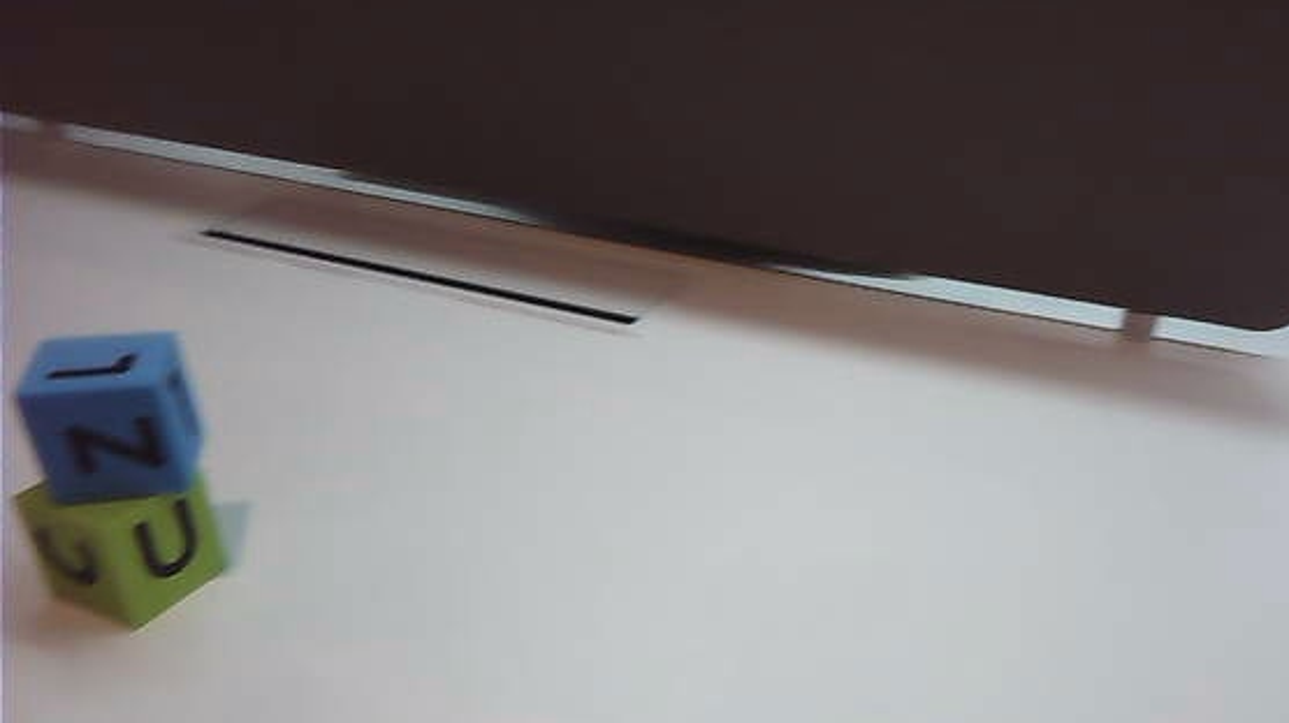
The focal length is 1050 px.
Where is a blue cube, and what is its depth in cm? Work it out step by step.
Location: (105, 399)
Opposite edges: (102, 337), (117, 496)
Size in pixels = sqrt((117 - 102)**2 + (496 - 337)**2) = 160 px
Real size ~ 6.5 cm
Distance from the camera = focal length * real size / size in pixels = 1050 * 6.5 / 160 = 42.7 cm
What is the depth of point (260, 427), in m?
0.579
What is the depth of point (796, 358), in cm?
68.0
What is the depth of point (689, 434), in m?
0.590
